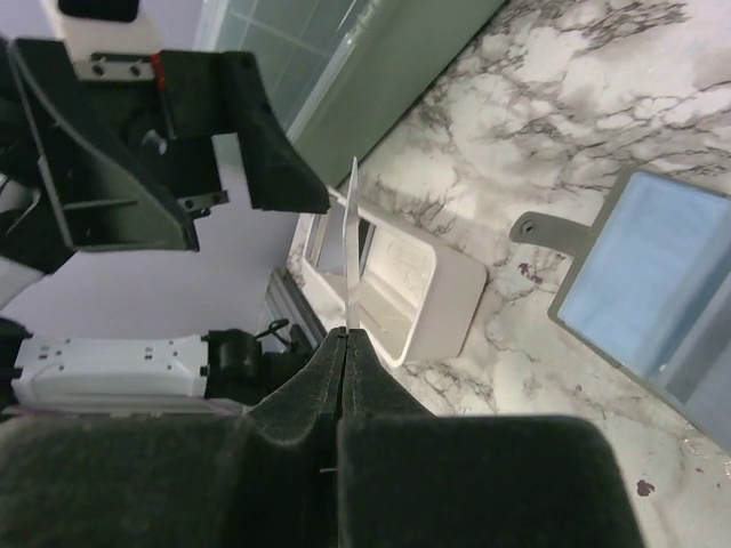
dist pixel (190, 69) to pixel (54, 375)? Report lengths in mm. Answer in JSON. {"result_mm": 376}
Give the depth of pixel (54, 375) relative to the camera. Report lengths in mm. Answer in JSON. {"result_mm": 465}
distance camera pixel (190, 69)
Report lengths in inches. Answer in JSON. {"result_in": 10.5}
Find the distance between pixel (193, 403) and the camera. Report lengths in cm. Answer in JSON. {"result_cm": 54.0}
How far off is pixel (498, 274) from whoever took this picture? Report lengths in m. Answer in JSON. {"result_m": 0.346}
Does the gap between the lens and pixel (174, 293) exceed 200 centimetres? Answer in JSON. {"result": false}
